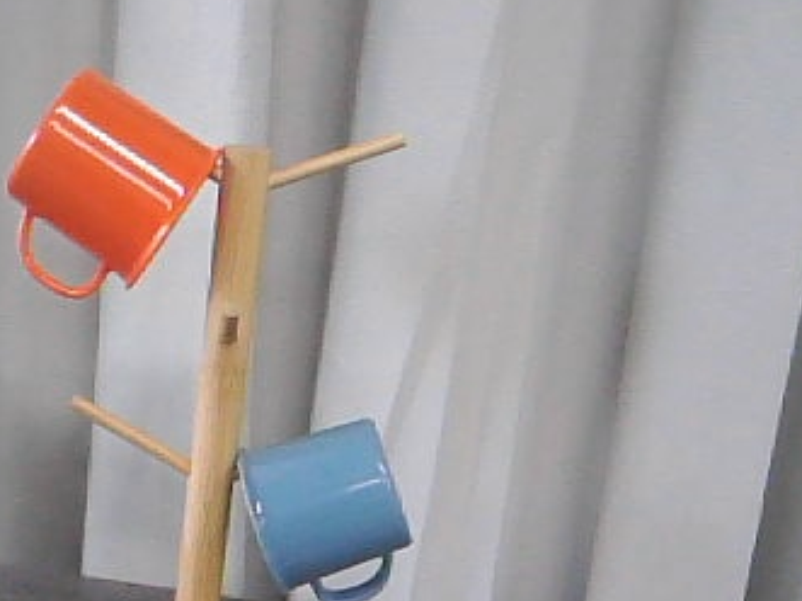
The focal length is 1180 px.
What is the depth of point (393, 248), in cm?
66.9
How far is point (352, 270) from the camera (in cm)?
68.3
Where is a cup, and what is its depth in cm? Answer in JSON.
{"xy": [107, 168], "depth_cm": 50.4}
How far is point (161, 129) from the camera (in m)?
0.519
